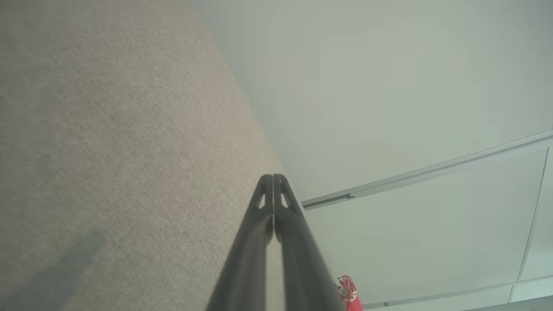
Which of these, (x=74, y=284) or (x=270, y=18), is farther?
(x=270, y=18)

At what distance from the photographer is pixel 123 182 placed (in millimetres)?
153

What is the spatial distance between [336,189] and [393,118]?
0.363m

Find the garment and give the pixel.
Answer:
(349,296)

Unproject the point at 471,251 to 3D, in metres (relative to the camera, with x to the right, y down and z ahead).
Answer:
(0.881, 0.456, 0.913)

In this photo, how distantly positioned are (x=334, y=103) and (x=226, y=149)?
52.5 centimetres

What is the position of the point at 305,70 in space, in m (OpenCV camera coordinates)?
(0.098, -0.251, 0.673)

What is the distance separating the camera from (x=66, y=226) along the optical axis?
11.8 cm

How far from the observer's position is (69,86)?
0.451 feet

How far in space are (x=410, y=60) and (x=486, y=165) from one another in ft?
1.526

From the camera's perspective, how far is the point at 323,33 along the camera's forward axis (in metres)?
0.603

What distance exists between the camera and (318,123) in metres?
0.759

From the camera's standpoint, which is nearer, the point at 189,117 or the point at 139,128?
the point at 139,128

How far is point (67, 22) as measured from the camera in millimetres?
146

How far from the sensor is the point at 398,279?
1109 mm

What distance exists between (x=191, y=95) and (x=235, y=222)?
0.522 ft

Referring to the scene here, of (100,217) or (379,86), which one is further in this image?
(379,86)

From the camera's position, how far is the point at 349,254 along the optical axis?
108.0cm
